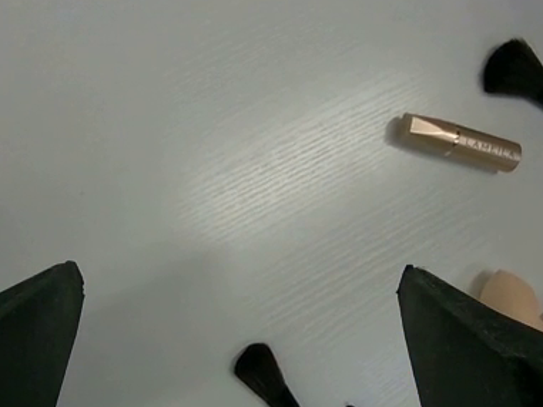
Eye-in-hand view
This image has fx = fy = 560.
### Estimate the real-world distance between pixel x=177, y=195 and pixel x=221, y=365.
0.103 m

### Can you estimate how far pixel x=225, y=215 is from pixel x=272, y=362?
0.091 m

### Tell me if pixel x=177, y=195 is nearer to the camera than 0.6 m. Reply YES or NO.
YES

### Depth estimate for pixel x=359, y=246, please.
0.350 m

